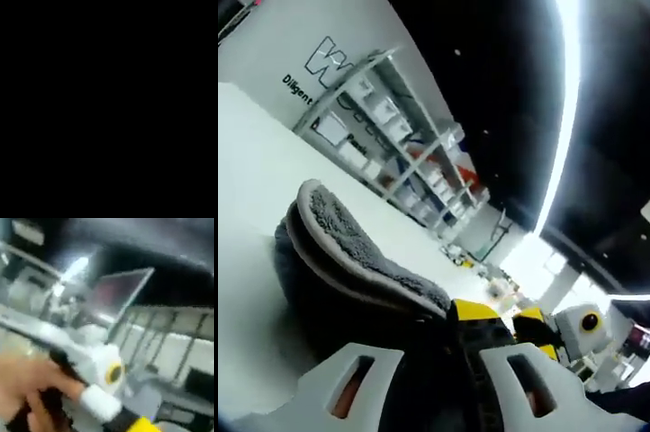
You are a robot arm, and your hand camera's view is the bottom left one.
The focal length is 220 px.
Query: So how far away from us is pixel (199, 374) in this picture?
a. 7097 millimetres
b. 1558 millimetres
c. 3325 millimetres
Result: c. 3325 millimetres
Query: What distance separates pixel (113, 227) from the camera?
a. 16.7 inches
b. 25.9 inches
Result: b. 25.9 inches
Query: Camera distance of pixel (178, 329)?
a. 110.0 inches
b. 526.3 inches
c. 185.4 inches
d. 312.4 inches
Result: c. 185.4 inches
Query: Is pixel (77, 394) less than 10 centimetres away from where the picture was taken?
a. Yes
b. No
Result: b. No
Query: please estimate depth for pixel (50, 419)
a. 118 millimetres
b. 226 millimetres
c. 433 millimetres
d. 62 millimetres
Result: b. 226 millimetres
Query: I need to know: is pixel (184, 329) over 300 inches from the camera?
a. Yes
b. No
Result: b. No
